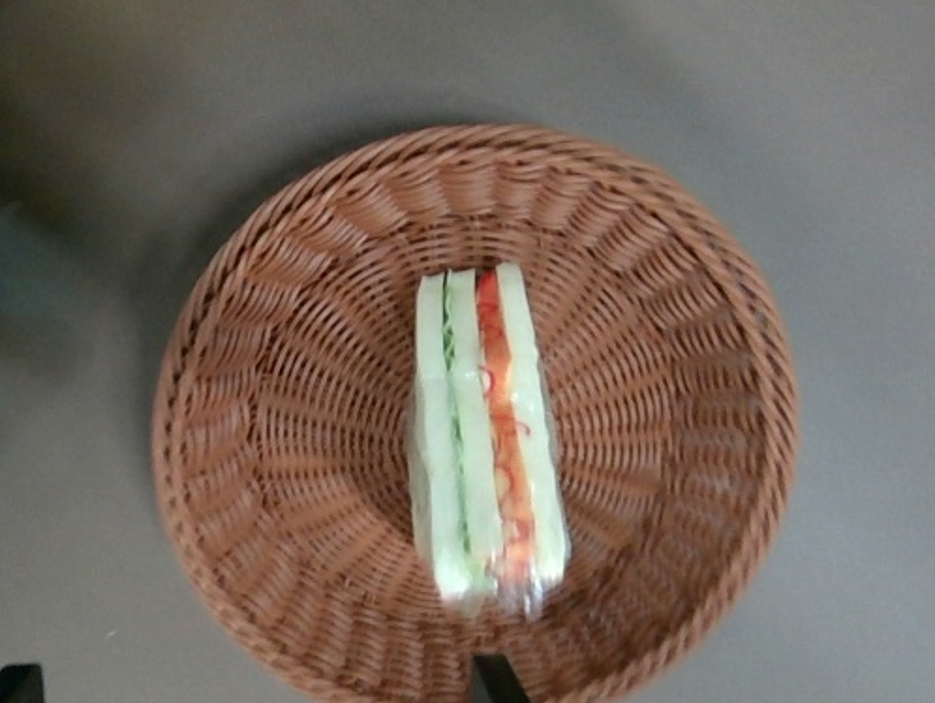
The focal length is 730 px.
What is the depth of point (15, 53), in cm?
33.6
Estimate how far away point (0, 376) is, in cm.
37.8
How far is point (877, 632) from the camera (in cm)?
41.5
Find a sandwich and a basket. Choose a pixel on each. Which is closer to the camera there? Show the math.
Sandwich: at (490, 442), depth ~ 28.9 cm
Basket: at (265, 446), depth ~ 37.7 cm
Compare the depths: 28.9 < 37.7
Answer: sandwich
